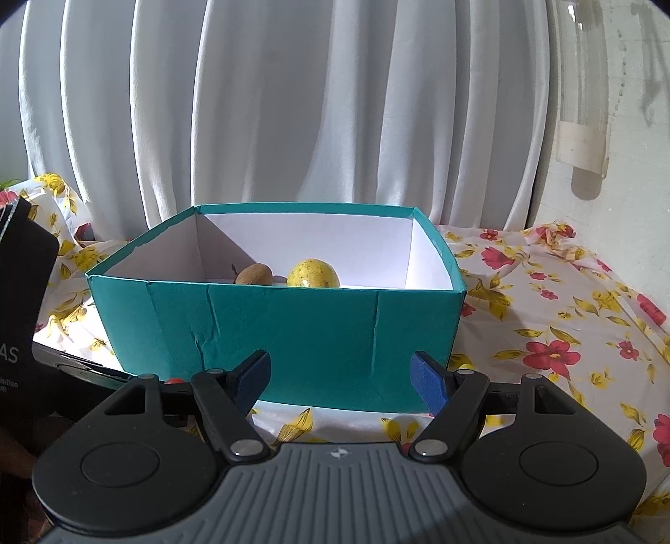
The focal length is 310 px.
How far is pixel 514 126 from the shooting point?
1.704 feet

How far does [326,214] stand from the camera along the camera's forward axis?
1.193 feet

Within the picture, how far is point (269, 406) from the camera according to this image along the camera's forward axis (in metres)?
0.225

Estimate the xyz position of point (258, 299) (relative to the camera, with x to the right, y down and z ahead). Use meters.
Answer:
(-0.047, 0.011, 0.180)

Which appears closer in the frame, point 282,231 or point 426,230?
point 426,230

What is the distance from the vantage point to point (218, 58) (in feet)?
1.274

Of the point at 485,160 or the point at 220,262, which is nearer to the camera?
the point at 220,262

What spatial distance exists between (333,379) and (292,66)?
1.639 feet

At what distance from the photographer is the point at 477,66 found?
1.435 feet

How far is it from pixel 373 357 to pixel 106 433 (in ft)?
0.544

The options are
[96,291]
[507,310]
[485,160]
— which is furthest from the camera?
[485,160]

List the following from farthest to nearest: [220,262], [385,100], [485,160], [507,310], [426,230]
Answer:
[485,160]
[385,100]
[220,262]
[507,310]
[426,230]

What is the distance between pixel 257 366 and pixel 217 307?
0.088 m

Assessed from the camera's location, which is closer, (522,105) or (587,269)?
(587,269)

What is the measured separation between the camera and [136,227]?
545 mm

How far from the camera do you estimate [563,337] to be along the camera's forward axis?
29.6 centimetres

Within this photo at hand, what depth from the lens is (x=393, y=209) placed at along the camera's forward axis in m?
0.353

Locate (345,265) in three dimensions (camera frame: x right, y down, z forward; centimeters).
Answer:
(0.8, -2.1, 39.1)

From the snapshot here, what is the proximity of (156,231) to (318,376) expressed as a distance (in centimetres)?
23.6

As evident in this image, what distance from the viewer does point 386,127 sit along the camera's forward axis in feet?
1.671

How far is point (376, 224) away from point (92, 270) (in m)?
0.303

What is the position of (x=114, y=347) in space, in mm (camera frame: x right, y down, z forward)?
(-200, 59, 222)

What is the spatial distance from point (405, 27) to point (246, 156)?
14.72 inches
